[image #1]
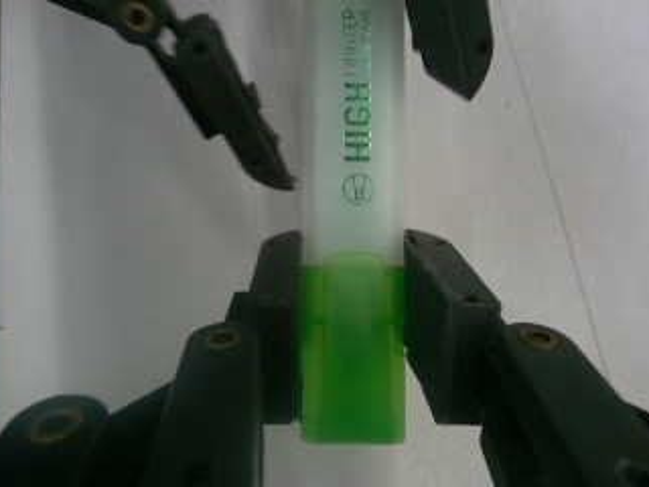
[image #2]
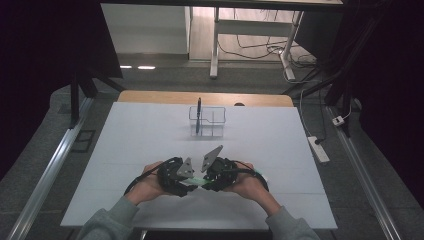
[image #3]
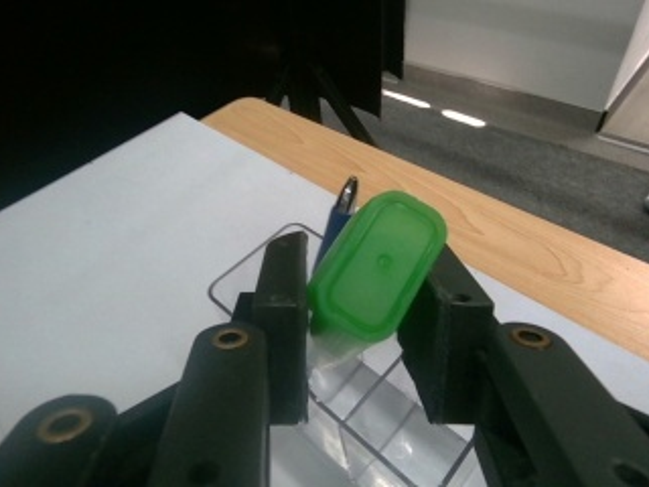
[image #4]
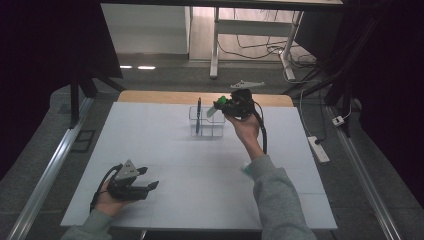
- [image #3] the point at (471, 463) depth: 23.3 cm
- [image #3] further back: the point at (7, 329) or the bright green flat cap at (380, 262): the point at (7, 329)
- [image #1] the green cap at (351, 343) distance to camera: 8.2 cm
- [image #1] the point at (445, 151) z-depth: 16.3 cm
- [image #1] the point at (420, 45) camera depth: 10.6 cm
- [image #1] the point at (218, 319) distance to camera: 14.8 cm
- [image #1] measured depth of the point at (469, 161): 16.3 cm
